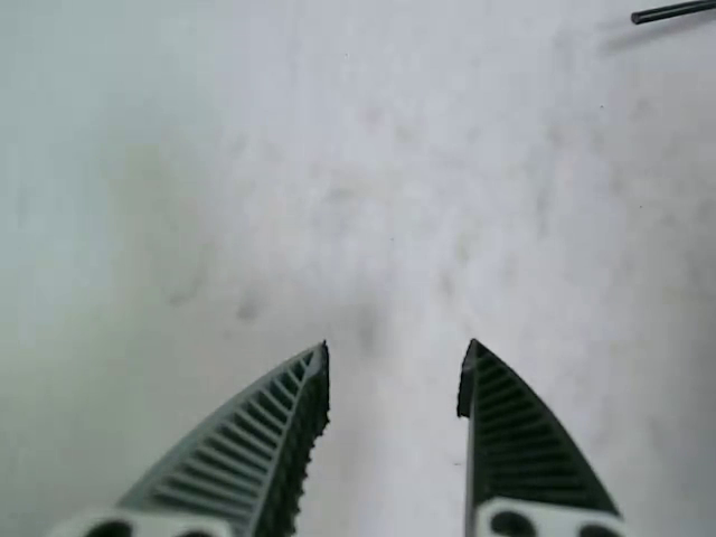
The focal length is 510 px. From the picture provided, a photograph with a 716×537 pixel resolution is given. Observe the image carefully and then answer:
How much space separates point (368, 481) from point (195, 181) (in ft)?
0.350

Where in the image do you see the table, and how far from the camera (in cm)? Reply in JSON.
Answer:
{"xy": [336, 167], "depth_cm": 15.9}

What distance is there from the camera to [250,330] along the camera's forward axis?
0.157 m

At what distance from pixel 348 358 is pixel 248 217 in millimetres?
54

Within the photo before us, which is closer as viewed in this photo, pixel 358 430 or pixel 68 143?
pixel 358 430

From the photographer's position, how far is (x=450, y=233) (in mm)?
151

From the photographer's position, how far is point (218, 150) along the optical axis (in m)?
0.166

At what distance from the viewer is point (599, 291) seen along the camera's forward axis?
143 millimetres

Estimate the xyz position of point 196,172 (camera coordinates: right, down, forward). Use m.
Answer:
(-0.049, -0.029, 0.167)

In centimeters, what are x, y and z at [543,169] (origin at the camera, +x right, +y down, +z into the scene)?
(5.8, -2.7, 15.0)

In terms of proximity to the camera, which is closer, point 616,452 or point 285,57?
point 616,452

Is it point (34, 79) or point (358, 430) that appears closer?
point (358, 430)

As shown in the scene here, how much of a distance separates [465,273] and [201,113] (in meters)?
0.100

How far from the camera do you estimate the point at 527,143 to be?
152mm

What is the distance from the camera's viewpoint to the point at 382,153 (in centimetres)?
15.7

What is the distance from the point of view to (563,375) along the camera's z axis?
14.2 centimetres

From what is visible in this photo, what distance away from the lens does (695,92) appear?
0.146 meters

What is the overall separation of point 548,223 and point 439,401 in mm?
60
